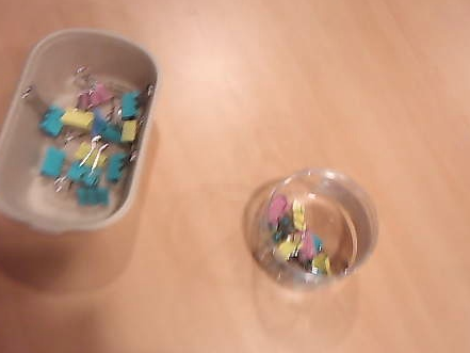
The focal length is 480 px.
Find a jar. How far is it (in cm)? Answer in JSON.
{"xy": [310, 227], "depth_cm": 47.0}
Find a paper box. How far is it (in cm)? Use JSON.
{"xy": [7, 182], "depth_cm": 40.1}
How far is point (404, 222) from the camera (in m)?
0.49
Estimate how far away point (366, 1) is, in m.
0.57
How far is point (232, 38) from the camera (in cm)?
52.2
